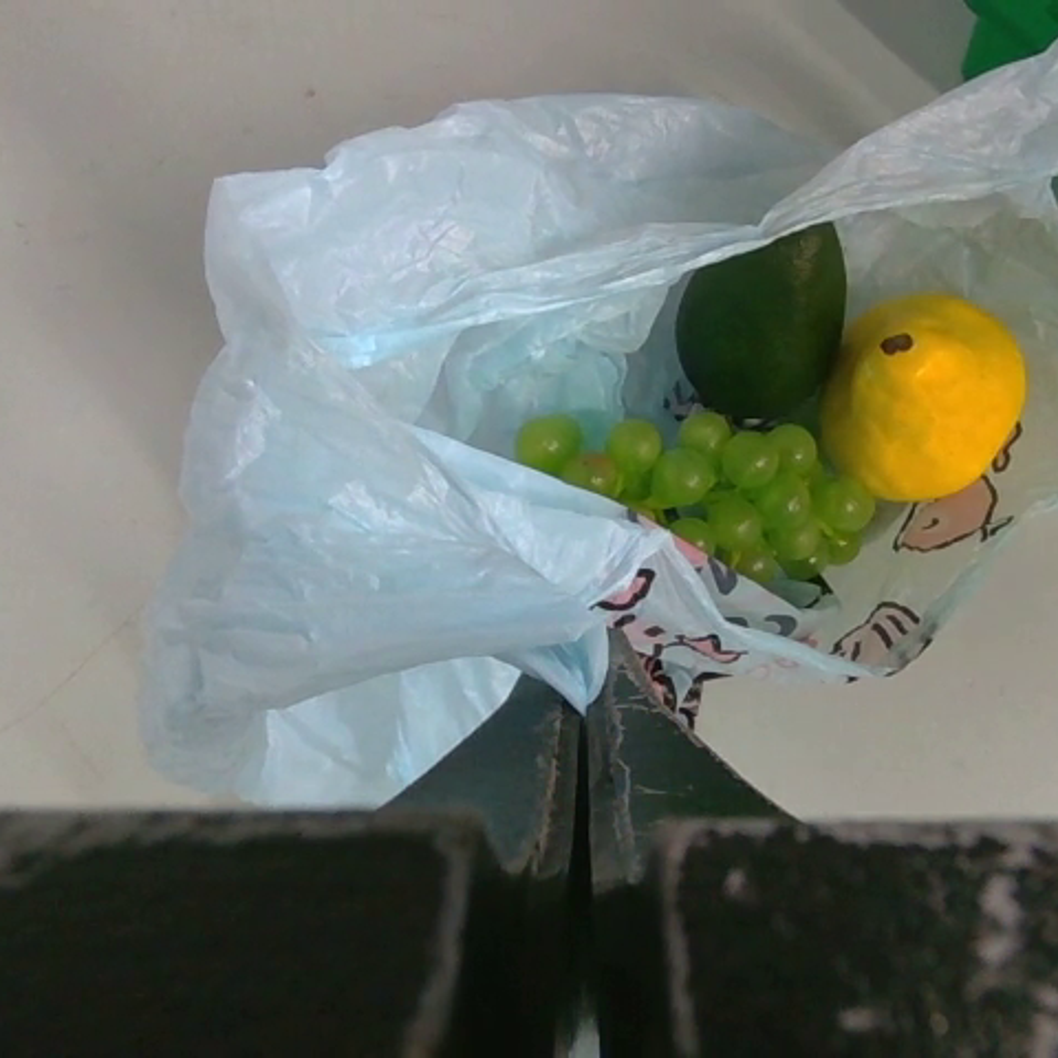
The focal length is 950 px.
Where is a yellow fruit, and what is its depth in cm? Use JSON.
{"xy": [920, 397], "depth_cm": 30.5}
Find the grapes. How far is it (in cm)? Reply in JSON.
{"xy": [719, 481], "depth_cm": 31.6}
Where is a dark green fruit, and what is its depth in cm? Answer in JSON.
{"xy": [761, 320], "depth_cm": 31.3}
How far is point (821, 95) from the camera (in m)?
0.423
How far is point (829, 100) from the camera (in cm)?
42.2
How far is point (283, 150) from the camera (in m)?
0.433
